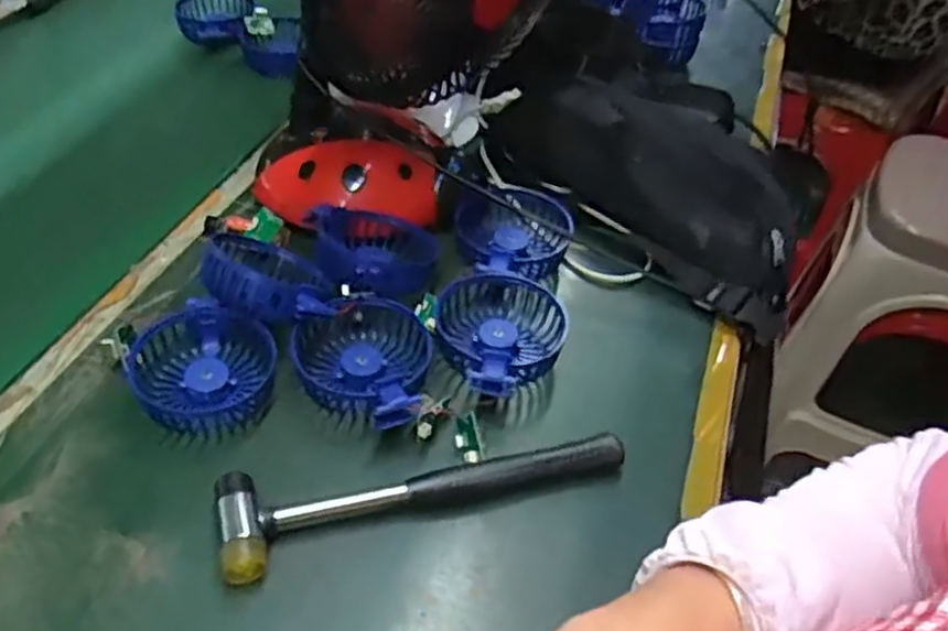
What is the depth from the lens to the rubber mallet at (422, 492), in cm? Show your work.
Opposite edges: (214, 502), (625, 459)
Real size parallel to the image plane ≈ 24.4 cm
Size in pixels = √((625 - 214)² + (502 - 459)²) = 413 px
Focal length ≈ 780 px
Distance from the camera = focal length × real size / size in pixels = 780 × 24.4 / 413 = 46.1 cm
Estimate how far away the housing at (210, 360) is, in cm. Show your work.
Opposite edges: (123, 367), (276, 367)
Real size parallel to the image plane ≈ 10.1 cm
Size in pixels = 276 - 123 = 153 px
Distance from the camera = focal length × real size / size in pixels = 780 × 10.1 / 153 = 51.5 cm
